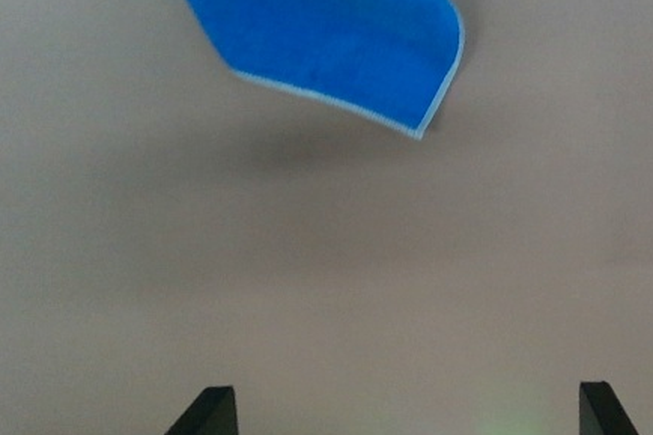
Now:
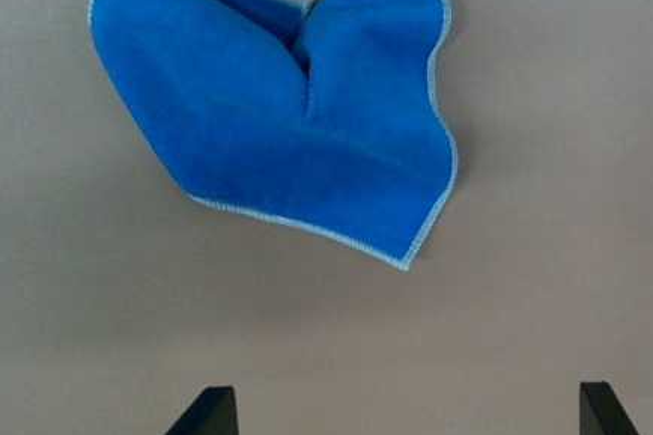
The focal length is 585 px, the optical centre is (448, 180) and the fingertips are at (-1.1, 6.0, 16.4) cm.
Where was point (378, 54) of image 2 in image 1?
out of view
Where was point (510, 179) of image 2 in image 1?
[510, 53]
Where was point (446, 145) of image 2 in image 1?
[454, 20]
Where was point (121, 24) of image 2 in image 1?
out of view
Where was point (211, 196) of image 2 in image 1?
[251, 72]
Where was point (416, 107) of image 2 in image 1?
out of view
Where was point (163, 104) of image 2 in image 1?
out of view
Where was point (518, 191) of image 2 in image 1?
[517, 65]
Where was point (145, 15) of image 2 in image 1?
out of view
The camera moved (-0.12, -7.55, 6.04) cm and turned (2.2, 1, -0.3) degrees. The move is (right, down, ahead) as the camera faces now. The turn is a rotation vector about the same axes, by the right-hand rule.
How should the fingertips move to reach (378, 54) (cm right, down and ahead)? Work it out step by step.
Match in image 1: out of view, so can't triangulate
Depth by eye ≈ 31.5 cm
Right of the camera = (x − centre x) × depth ÷ focal length = (378 − 448) × 31.5 ÷ 585 = -3.8 cm
Down from the camera = (y − centre y) × depth ÷ focal length = (54 − 180) × 31.5 ÷ 585 = -6.8 cm
Offset = (right, down, depth) − fingertips = (-3.8, -6.8, 31.5) − (-1.1, 6.0, 16.4) = (-2.7, -12.8, 15.1) cm
Would the fingertips close on that exact spot? no
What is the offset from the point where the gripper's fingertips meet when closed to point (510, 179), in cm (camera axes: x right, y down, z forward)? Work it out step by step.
Match in image 1: (510, 53)
Lens distortion: small
With the camera's turn undone = (510, 53) rotated by (-2.2, -1, 0.3) degrees = (500, 77)
Shift in y = 77 − 179 = -102 px
Pixels from centre = 77 − 180 = -103 px
Depth = (focal length × move down − pixels from centre × move ahead) ÷ shift = (585 × (-7.55) − (-103) × 6.04) ÷ (-102) = (-4416.75 − (-622.12)) ÷ (-102) = -3794.63 ÷ (-102) = 37.2 cm
Right of the camera = (x − centre x) × depth ÷ focal length = (510 − 448) × 37.2 ÷ 585 = 3.9 cm
Down from the camera = (y − centre y) × depth ÷ focal length = (179 − 180) × 37.2 ÷ 585 = -0.1 cm
Offset = (right, down, depth) − fingertips = (3.9, -0.1, 37.2) − (-1.1, 6.0, 16.4) = (5.0, -6.1, 20.8) cm
Would the fingertips close on that exact spot? no
